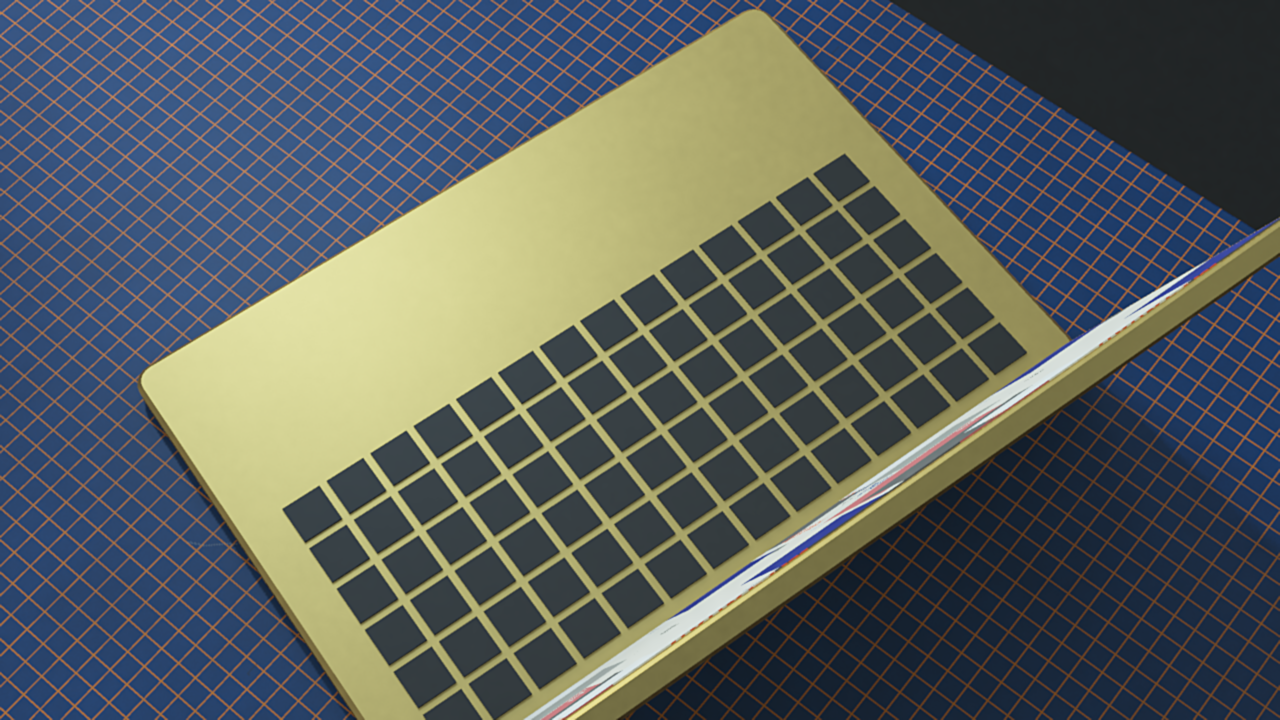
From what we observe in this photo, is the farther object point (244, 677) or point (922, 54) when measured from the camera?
point (922, 54)

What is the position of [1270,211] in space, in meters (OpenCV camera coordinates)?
(0.529, -0.125, 1.568)

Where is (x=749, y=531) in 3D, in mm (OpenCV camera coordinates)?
(40, 62, 679)

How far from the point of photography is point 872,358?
0.71 m

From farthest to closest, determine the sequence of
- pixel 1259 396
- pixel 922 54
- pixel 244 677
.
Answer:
1. pixel 922 54
2. pixel 1259 396
3. pixel 244 677

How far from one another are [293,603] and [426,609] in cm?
4.8

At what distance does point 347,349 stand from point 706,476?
0.480ft

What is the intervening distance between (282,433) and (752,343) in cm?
18.0

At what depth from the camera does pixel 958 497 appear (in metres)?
0.70

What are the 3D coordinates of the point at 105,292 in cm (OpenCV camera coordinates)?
(-21.1, -2.7, 73.9)

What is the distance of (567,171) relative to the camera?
0.75 m

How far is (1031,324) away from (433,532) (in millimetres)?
241

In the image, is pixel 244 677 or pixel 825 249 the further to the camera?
pixel 825 249

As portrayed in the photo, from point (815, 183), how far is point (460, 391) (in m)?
0.17

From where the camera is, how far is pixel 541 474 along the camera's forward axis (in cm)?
68.9

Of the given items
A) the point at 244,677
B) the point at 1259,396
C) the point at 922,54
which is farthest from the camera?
the point at 922,54

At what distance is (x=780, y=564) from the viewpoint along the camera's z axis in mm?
507

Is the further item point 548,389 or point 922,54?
point 922,54

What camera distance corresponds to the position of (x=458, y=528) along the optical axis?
68.0 centimetres

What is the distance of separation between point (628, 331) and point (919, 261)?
11.8cm

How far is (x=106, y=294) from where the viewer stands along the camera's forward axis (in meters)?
0.74

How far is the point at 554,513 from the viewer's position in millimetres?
682

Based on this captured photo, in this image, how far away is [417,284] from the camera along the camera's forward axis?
727mm
